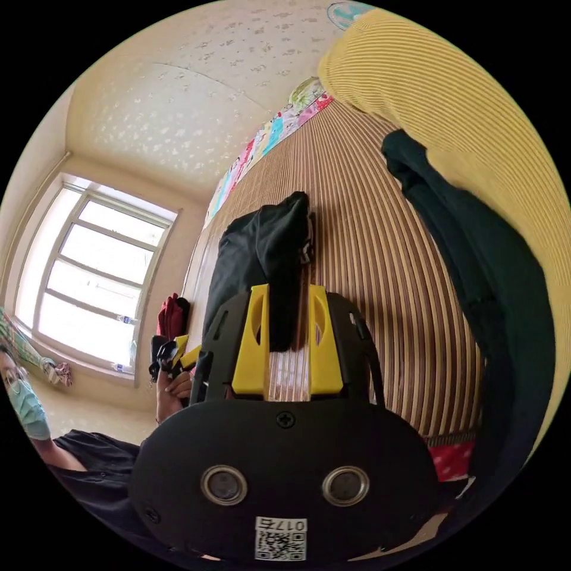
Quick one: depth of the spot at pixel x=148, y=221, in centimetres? About 153.2cm.
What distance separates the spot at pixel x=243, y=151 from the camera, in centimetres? Roughly 116.7cm.
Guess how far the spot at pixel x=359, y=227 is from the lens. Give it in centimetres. Looks like 19.2cm.
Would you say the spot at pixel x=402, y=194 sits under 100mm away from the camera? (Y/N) N
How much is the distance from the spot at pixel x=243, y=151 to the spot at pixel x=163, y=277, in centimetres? 144.1cm
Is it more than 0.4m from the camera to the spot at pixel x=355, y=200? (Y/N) N
